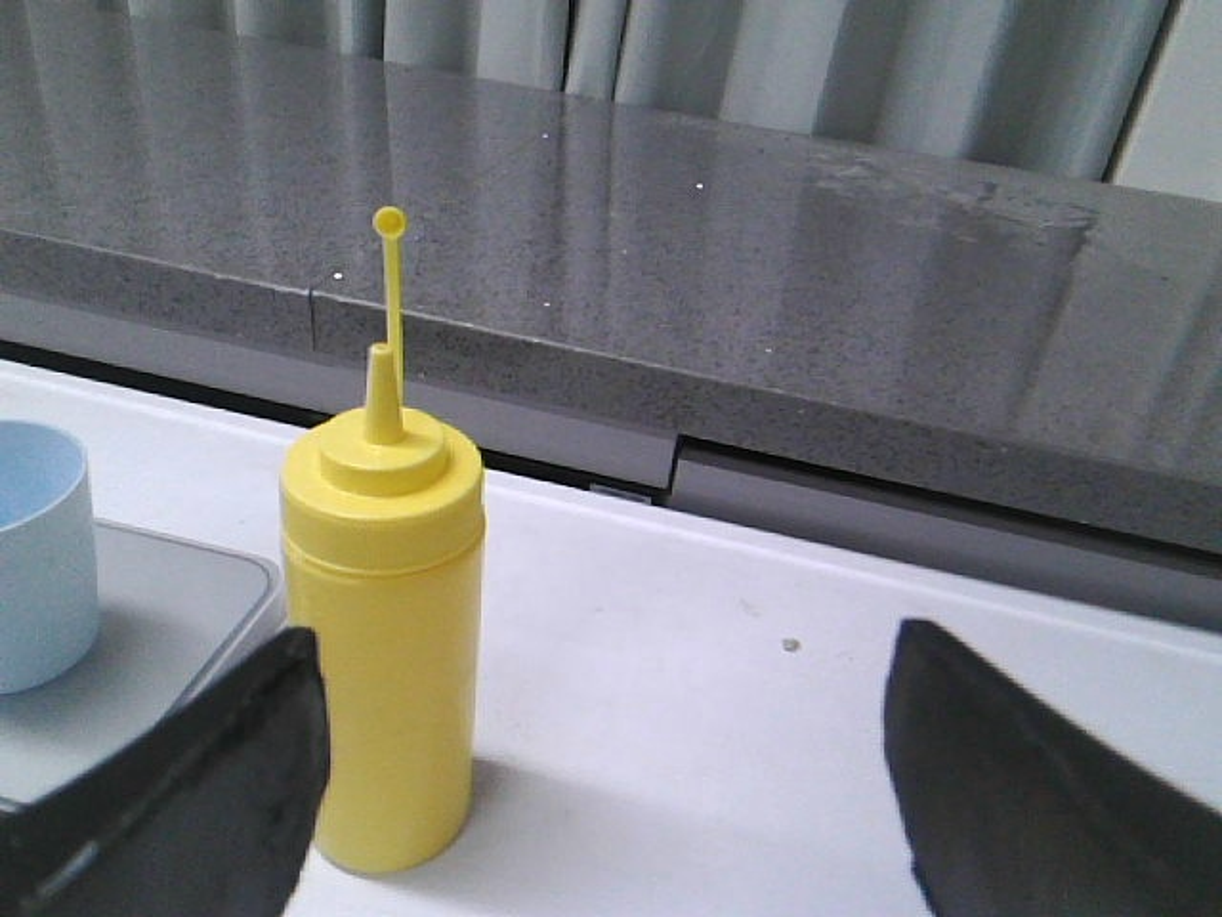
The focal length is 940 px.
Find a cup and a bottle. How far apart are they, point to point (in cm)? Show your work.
Cup: pixel (48, 558), depth ≈ 32.2 cm
Bottle: pixel (384, 482), depth ≈ 27.4 cm
Offset across the image ≈ 12.8 cm
Depth offset = 32.2 - 27.4 = 4.8 cm
Total distance = sqrt(offset across the image^2 + depth offset^2) = sqrt(12.8^2 + 4.8^2) = 13.7 cm
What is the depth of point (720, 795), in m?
0.395
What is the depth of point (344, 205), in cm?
67.2
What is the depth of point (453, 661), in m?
0.306
